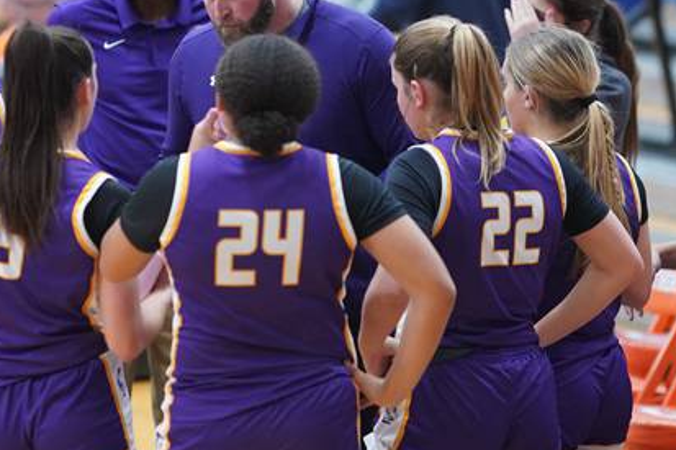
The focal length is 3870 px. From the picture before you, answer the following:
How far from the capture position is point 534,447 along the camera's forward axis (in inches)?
293

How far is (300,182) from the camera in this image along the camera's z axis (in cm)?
664

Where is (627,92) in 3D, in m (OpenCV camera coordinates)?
(0.68, -0.31, 9.09)

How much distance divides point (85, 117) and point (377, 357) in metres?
0.79

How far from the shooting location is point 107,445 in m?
7.11

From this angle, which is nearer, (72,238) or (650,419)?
(72,238)

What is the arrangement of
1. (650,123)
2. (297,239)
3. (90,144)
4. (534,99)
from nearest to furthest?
1. (297,239)
2. (534,99)
3. (90,144)
4. (650,123)

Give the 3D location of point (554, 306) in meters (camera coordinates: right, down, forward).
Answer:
(0.45, 0.17, 8.12)

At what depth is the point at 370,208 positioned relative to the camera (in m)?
6.68

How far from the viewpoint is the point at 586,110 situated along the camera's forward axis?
26.3ft

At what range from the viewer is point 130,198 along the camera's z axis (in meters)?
6.81

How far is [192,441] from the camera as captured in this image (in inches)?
266

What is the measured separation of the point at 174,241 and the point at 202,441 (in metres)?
0.36

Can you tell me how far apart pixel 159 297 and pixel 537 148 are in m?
0.79

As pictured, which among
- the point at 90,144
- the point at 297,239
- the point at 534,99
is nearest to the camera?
the point at 297,239

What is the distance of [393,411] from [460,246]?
0.45 meters

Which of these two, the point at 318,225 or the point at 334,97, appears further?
the point at 334,97

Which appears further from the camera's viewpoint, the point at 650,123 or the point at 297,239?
the point at 650,123

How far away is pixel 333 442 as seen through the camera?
676cm

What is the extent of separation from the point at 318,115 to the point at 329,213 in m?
2.09

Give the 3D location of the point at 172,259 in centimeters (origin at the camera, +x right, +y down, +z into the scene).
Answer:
(-29, 6, 668)

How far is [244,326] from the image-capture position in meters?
6.67

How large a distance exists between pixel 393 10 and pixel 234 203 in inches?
316
